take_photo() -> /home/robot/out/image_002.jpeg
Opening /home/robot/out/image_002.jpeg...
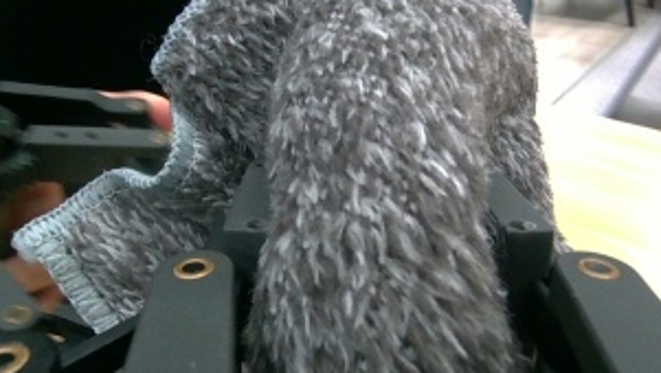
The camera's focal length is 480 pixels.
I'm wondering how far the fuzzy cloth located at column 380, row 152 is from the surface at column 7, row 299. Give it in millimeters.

~112 mm

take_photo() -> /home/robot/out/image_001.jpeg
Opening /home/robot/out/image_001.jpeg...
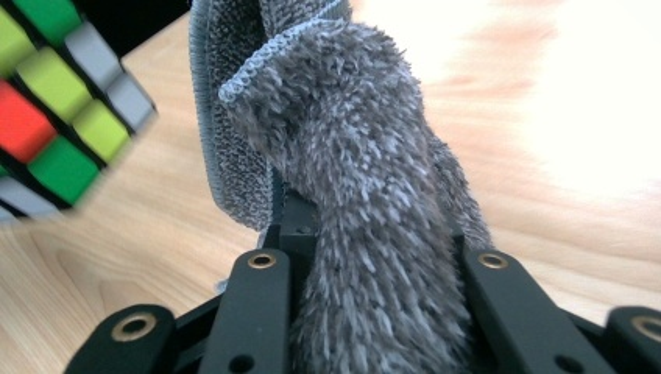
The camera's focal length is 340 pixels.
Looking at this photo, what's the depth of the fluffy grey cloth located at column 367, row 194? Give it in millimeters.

Close to 71 mm.

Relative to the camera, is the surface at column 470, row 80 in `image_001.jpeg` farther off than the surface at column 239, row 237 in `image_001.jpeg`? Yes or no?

yes

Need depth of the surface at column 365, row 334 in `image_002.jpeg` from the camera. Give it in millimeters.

The camera is 61 mm from the surface at column 365, row 334 in `image_002.jpeg`.

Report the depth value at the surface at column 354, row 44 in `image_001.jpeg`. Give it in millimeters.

Maybe 84 mm.

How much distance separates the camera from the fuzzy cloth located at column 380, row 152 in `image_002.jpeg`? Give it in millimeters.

It's 69 mm away.

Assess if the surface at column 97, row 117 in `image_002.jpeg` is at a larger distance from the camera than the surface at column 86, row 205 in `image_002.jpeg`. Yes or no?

yes

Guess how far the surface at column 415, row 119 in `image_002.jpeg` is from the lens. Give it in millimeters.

I'd say 71 mm.

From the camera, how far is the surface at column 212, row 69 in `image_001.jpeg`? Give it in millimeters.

113 mm.

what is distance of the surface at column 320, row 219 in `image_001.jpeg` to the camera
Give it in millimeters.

Looks like 78 mm.

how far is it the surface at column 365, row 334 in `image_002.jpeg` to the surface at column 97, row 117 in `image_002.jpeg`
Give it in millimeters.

Around 162 mm.

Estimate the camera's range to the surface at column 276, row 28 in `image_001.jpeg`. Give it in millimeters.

About 94 mm.

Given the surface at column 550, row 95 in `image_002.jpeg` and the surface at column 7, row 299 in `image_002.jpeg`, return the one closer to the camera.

The surface at column 7, row 299 in `image_002.jpeg` is nearer.

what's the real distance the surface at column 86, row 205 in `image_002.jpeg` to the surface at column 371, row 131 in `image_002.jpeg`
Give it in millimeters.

93 mm or so.

